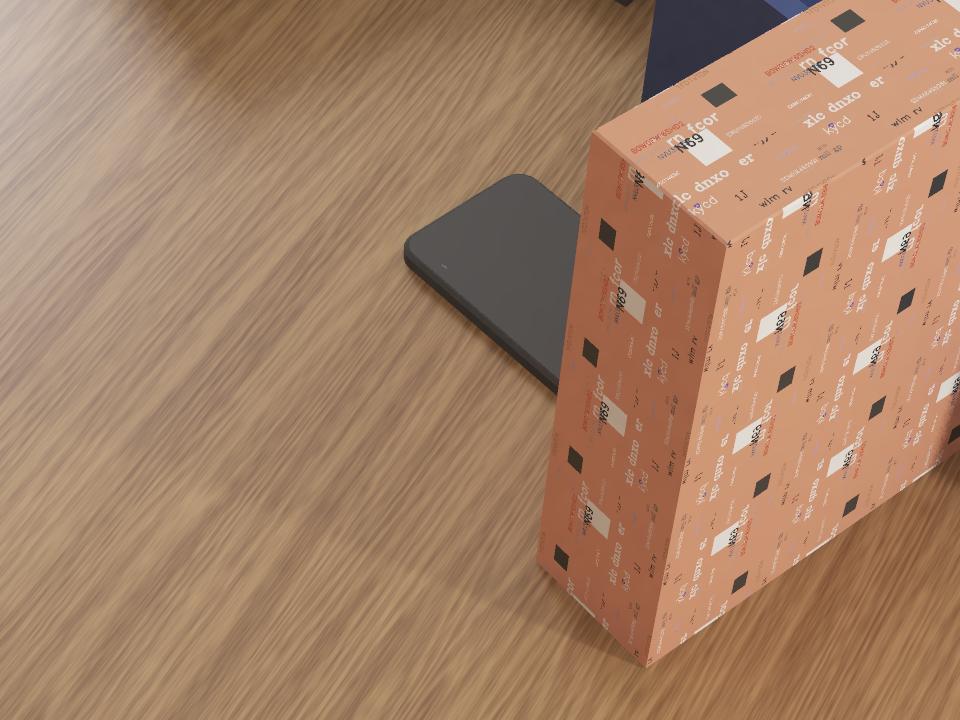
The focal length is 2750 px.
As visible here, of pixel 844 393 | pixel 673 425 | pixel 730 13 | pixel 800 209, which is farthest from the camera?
pixel 730 13

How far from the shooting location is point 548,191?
110.9 cm

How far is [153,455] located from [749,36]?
0.28 metres

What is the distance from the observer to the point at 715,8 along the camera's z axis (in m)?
1.05

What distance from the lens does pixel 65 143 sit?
1.12 meters

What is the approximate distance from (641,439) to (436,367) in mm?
176

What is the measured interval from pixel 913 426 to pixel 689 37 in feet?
0.60

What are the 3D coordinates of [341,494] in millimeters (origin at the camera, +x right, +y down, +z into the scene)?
(-51, 50, 1013)

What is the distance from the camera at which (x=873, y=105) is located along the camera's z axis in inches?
33.27

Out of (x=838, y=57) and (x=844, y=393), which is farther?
(x=844, y=393)

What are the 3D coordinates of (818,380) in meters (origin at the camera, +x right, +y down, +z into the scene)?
(0.112, 0.007, 0.911)

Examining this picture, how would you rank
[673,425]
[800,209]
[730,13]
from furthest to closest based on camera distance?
[730,13], [673,425], [800,209]

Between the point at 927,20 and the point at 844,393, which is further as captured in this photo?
the point at 844,393

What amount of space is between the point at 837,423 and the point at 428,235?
215mm

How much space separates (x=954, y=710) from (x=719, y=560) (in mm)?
101

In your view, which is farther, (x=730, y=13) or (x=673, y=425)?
(x=730, y=13)

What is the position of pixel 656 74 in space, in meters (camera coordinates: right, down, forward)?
(0.071, -0.115, 1.102)

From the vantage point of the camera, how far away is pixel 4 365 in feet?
3.42

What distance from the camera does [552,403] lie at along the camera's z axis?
1047mm

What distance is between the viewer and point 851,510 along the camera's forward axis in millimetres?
1008

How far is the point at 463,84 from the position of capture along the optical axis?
115.8cm

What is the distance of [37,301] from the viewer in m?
1.06

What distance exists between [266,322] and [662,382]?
0.24 metres
